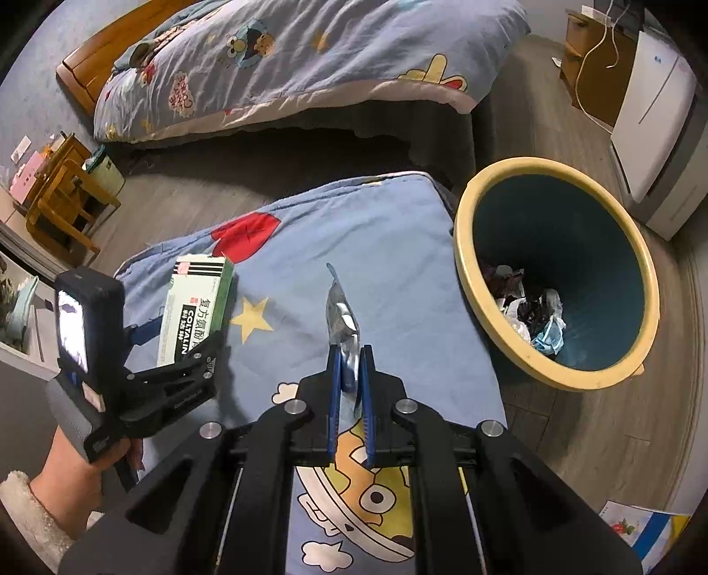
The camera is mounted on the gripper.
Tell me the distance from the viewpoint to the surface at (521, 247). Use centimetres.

About 34.4 cm from the camera.

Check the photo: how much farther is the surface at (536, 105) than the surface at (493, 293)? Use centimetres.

About 30.9 cm further away.

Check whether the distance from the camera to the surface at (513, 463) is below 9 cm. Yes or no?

Yes

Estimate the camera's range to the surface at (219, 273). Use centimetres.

Around 24.7 cm.

